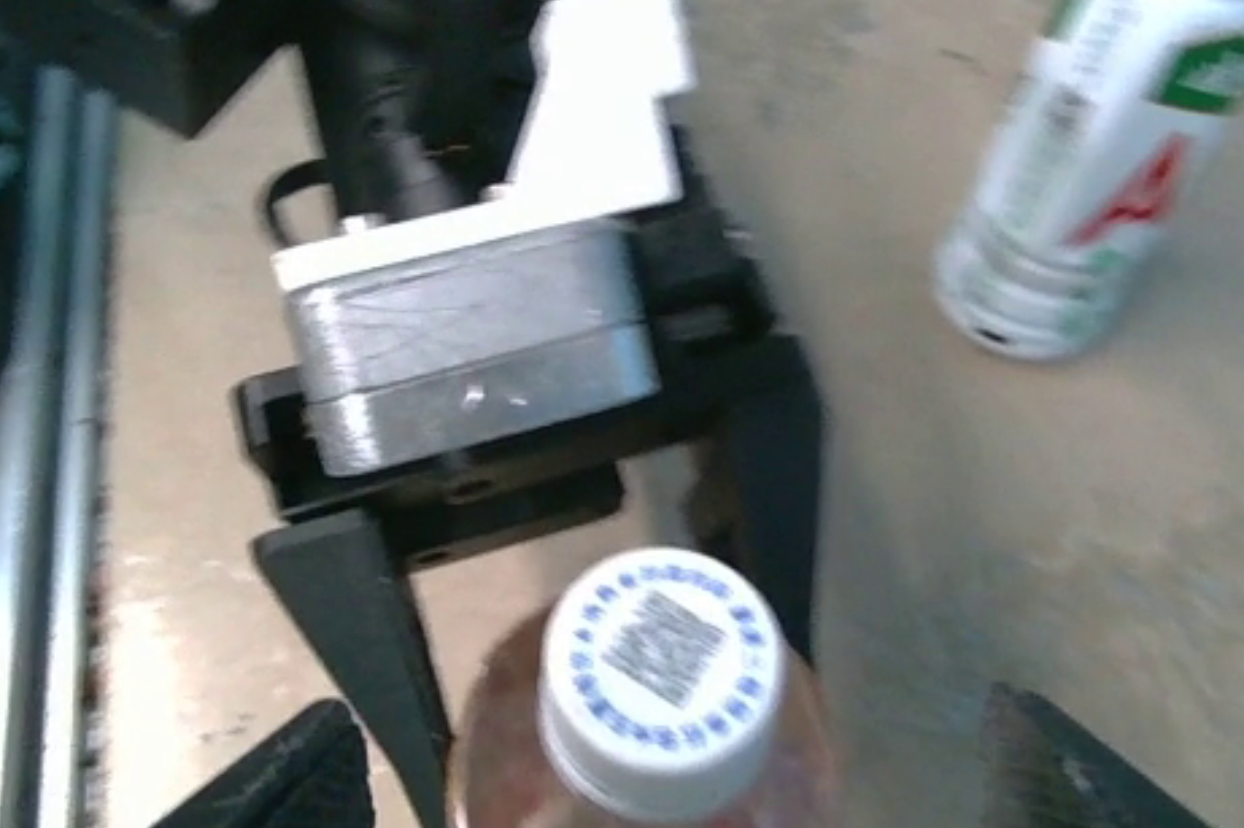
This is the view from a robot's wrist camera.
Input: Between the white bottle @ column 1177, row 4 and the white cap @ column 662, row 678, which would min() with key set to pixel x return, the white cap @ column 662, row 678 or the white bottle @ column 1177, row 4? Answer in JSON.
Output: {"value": "the white cap"}
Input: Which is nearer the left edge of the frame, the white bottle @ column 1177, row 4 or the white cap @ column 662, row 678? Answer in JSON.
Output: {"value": "the white cap"}
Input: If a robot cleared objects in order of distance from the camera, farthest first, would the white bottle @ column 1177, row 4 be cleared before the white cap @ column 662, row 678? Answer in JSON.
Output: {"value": "yes"}
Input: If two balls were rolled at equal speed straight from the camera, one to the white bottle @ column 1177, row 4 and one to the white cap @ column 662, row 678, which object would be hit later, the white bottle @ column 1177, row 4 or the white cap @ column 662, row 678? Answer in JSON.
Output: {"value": "the white bottle"}
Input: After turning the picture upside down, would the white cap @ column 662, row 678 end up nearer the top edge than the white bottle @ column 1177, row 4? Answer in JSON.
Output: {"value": "yes"}
